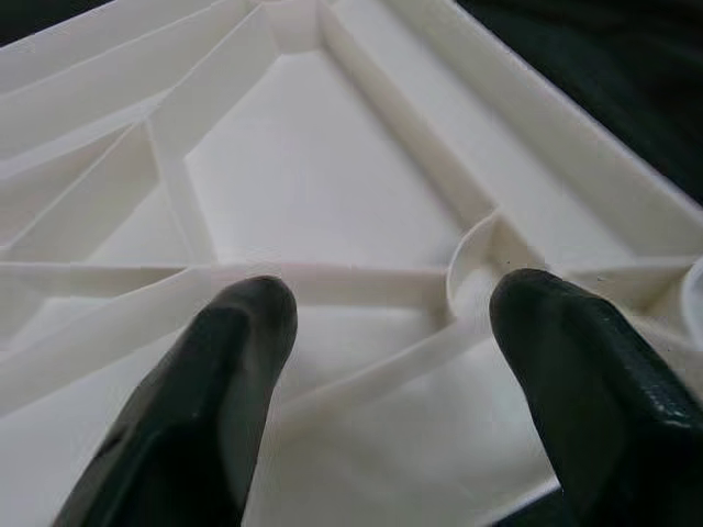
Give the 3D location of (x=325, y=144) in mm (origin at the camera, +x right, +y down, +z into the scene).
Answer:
(-13, -51, 194)

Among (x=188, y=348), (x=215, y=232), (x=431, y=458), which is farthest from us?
(x=215, y=232)

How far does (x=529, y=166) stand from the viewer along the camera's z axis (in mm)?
166

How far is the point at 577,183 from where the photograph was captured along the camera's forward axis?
157 mm

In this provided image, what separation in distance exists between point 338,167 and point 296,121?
3.6cm

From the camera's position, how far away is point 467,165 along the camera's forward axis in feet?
0.531

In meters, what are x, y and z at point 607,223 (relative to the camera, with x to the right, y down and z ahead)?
(0.084, -0.013, 0.148)

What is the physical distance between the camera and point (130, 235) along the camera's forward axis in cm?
18.7

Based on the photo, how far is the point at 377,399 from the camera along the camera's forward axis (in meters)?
0.131

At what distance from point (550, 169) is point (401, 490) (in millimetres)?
120

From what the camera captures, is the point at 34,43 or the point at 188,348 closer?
the point at 188,348

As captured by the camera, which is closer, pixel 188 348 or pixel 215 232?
pixel 188 348

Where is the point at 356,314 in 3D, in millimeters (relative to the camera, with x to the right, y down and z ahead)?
(0, 18, 149)

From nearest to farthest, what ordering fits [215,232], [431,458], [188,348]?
1. [188,348]
2. [431,458]
3. [215,232]

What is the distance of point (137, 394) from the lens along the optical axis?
6.1 centimetres

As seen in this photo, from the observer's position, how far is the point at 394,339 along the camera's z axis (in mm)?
140

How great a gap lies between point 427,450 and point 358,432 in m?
0.020

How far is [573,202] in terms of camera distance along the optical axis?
15.5cm

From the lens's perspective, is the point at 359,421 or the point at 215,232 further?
the point at 215,232

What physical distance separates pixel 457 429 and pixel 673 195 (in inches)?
3.77

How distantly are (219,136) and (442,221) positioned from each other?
11.3 centimetres

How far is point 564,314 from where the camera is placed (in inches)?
2.88
